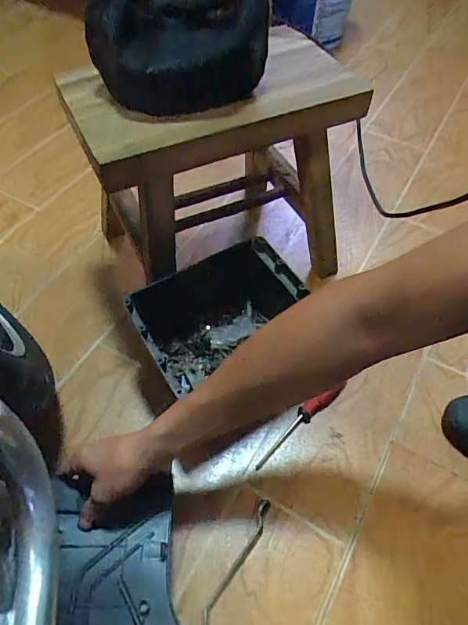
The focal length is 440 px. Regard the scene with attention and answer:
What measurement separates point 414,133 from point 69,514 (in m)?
1.147

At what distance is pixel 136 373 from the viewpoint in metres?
0.664

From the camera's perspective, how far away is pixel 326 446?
2.012ft

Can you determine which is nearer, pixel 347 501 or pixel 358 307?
pixel 358 307

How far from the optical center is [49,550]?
0.802ft

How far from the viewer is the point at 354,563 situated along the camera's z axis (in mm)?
534

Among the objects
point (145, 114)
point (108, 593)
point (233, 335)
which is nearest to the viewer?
point (108, 593)

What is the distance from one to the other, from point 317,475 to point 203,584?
0.194 m

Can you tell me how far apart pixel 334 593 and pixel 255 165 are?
0.615 meters

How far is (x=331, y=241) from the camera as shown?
777 millimetres

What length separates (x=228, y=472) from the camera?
585mm

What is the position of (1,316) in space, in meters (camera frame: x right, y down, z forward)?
(-0.319, 0.006, 0.610)

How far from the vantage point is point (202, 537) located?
0.542 metres

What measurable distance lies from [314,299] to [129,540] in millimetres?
338

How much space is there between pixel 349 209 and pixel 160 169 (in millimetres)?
665

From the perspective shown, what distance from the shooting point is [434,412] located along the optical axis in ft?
2.072

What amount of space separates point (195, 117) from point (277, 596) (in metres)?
0.566

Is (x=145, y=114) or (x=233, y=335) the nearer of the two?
(x=145, y=114)

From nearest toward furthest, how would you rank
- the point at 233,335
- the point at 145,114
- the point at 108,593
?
1. the point at 108,593
2. the point at 145,114
3. the point at 233,335

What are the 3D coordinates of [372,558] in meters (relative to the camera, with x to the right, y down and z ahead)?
(0.168, 0.298, 0.538)

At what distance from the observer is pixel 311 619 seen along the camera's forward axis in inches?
19.62

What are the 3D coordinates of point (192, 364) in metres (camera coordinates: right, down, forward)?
(-0.061, 0.077, 0.655)

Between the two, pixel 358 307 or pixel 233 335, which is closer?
pixel 358 307
